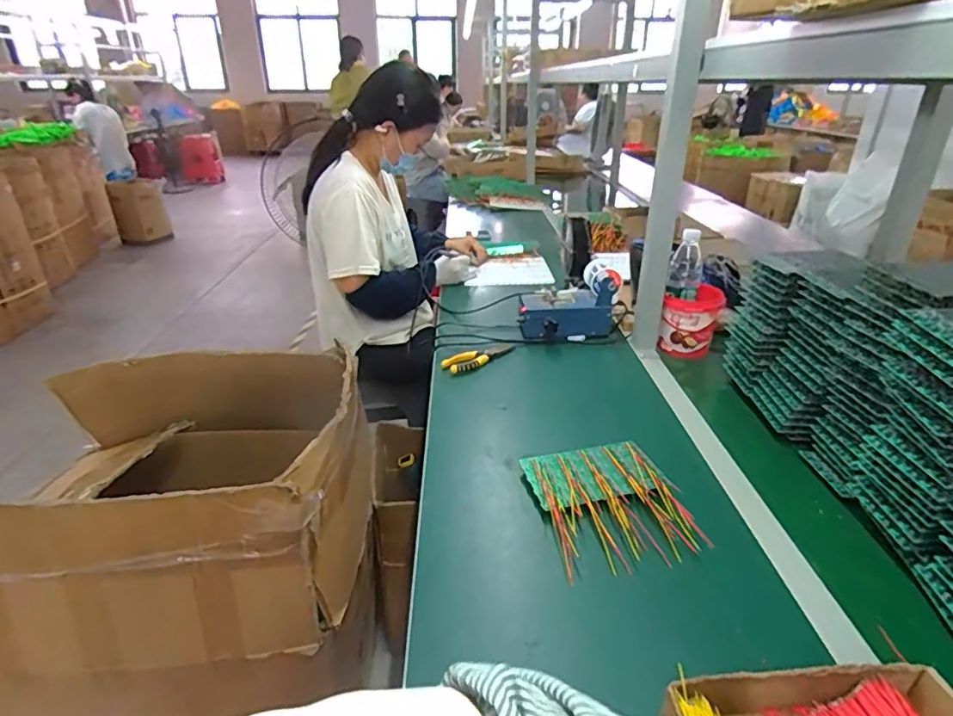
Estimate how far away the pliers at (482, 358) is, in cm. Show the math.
Opposite edges: (440, 363), (514, 348)
True size across the line of sight ≈ 14.7 cm
Size in the image = √((514 − 440)² + (363 − 348)²) = 76 px
Focal length ≈ 550 px
Depth = focal length × true size / size in the image = 550 × 14.7 / 76 = 106.4 cm
